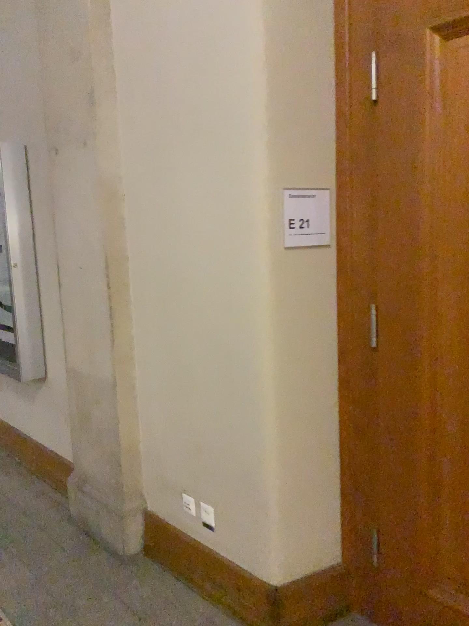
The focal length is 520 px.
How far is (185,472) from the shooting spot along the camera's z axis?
2375 mm

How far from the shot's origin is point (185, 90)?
207 centimetres

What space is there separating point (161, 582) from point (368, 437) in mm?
1232

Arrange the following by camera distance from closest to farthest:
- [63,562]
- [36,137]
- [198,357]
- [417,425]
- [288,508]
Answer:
[417,425] → [288,508] → [198,357] → [63,562] → [36,137]

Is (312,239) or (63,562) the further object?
(63,562)

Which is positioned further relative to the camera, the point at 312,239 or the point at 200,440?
the point at 200,440

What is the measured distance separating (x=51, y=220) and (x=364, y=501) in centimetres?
216

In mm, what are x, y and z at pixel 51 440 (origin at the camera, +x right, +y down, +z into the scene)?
(-1213, 892, 3453)

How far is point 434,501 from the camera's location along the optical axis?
182 centimetres

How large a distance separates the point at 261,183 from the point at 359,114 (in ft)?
1.42

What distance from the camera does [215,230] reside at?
6.69 ft

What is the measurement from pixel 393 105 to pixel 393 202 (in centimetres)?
33

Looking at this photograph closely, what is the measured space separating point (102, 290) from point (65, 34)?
124 centimetres

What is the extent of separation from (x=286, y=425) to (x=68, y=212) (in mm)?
1586

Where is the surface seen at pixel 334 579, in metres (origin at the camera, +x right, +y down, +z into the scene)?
(0.42, 1.12, 2.13)

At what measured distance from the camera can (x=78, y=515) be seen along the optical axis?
9.60 feet

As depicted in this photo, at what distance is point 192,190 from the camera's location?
2107 mm

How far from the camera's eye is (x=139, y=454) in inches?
102

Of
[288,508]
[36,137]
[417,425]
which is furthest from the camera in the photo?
[36,137]

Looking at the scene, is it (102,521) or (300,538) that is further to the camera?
(102,521)

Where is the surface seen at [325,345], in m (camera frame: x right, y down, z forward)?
(0.36, 0.15, 2.04)

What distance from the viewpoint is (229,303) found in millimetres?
2025

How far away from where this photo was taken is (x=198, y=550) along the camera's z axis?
234cm
